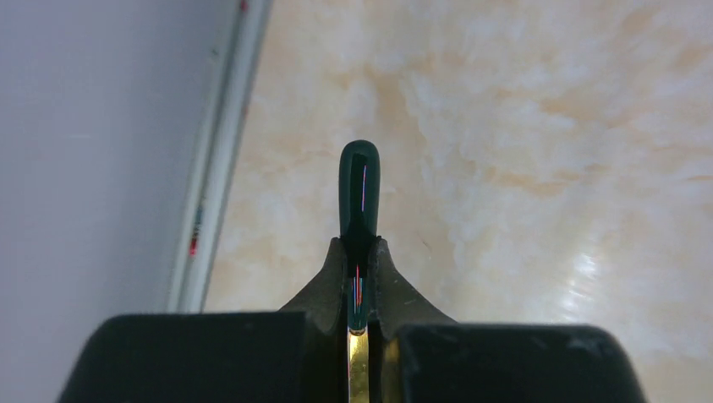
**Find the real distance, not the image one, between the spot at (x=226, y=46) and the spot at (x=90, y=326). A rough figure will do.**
About 22 centimetres

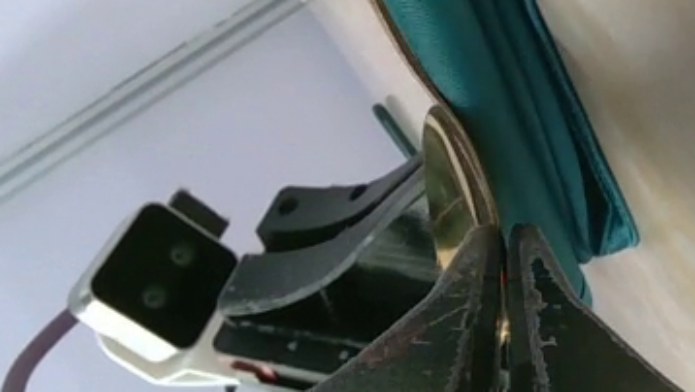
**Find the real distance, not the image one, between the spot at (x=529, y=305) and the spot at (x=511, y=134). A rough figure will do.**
About 5 centimetres

